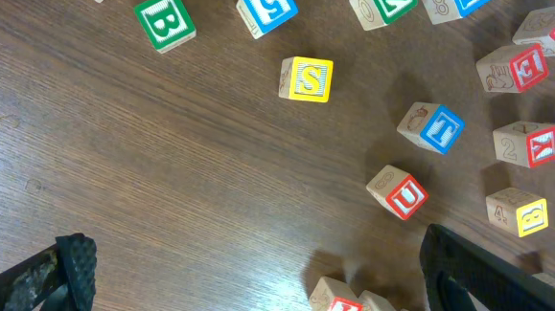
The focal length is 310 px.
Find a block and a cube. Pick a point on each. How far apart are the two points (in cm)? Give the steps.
Block: pixel (265, 6), depth ≈ 21.0 cm
Cube: pixel (307, 72), depth ≈ 22.3 cm
Difference in the image plane ≈ 5.2 cm
Depth difference = 22.3 − 21.0 = 1.3 cm
Distance = √(difference in the image plane² + depth difference²) = √(5.2² + 1.3²) = 5.4 cm
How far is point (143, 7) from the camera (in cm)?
19.9
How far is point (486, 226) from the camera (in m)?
0.311
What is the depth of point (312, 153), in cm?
26.8
